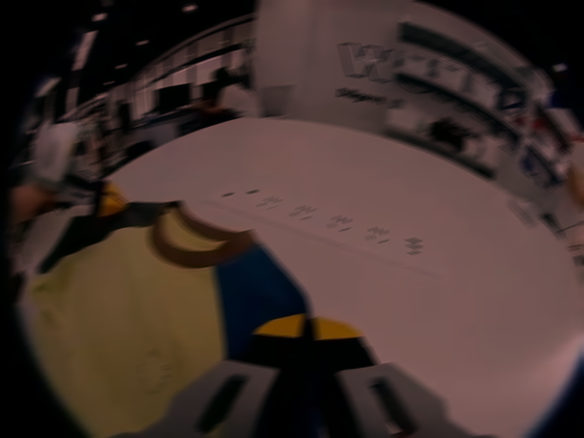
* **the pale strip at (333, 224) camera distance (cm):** 20.2
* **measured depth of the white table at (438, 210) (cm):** 24.6
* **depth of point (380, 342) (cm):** 10.8
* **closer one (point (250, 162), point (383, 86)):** point (250, 162)
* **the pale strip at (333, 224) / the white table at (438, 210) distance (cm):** 18.6
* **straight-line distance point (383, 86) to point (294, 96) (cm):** 105.9
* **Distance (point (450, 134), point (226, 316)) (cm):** 192.1
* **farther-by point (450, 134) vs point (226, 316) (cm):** 104.9
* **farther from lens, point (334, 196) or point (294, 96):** point (294, 96)
